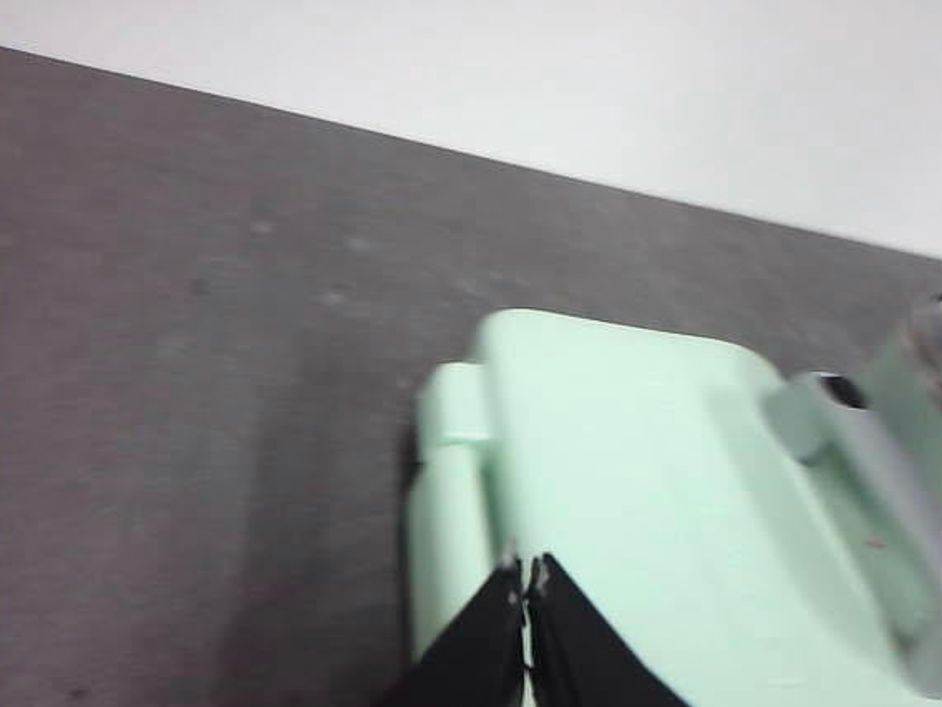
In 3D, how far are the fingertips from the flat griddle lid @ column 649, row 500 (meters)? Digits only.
0.176

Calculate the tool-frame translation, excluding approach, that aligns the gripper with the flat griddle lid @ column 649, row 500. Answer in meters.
0.046 right, then 0.069 down

